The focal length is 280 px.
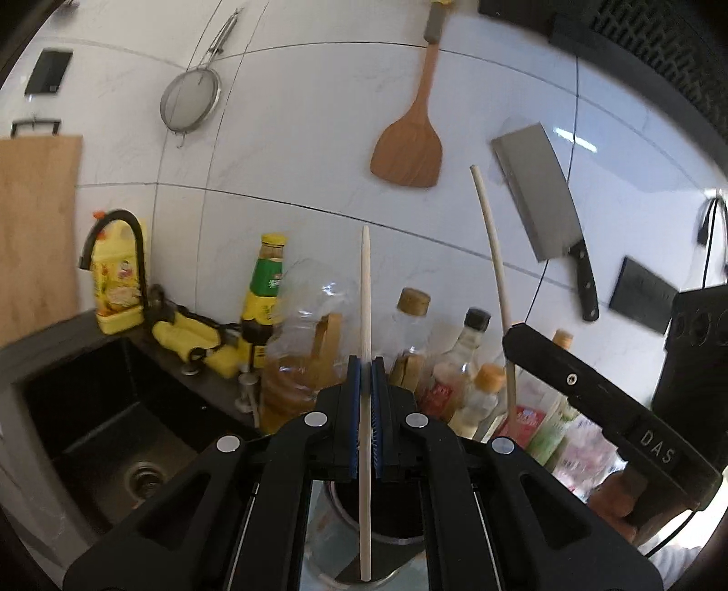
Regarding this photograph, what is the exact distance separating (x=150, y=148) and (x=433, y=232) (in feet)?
2.076

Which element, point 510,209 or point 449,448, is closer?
point 449,448

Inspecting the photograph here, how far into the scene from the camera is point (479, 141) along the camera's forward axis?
31.5 centimetres

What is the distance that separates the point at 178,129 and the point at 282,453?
610 millimetres

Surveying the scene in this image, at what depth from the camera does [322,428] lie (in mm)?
74

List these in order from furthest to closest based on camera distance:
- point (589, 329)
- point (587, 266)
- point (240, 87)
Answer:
point (240, 87) → point (589, 329) → point (587, 266)

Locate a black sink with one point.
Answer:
(113, 432)

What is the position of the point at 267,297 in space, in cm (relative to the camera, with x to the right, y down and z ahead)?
(-14.1, 0.2, 39.5)

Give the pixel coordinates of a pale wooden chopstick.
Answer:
(365,296)

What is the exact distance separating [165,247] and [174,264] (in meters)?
0.051

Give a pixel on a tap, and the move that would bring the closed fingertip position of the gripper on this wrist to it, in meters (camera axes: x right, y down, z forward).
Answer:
(139, 245), offset (-0.403, -0.126, 0.250)

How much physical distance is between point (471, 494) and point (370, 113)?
42.8cm

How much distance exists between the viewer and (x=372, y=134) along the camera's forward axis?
1.157 feet

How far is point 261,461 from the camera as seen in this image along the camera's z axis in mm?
65

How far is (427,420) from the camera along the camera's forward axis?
0.254 ft

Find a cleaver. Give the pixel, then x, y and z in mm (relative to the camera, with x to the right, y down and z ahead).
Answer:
(542,200), at (238, -128, 303)

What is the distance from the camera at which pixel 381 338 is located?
306 millimetres

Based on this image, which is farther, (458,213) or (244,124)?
(244,124)

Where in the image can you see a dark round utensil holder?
(400, 513)

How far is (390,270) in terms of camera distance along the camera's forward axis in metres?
0.398

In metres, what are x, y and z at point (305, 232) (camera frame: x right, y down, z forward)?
(-0.090, -0.098, 0.420)

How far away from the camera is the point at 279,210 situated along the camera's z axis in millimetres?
422
